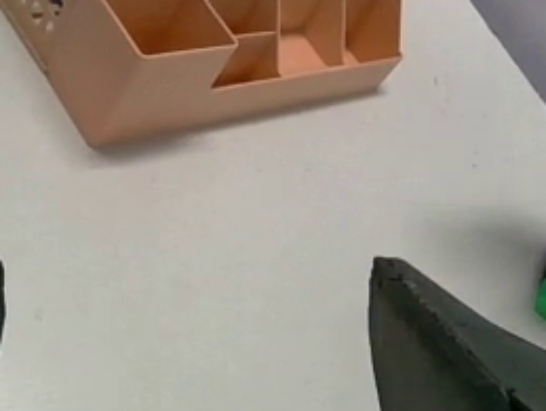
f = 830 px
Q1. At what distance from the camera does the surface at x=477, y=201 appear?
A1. 29.2 in

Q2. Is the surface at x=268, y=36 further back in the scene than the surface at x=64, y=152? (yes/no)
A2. yes

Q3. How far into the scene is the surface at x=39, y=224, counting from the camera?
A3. 19.2 in

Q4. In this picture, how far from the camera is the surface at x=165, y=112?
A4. 22.2 in

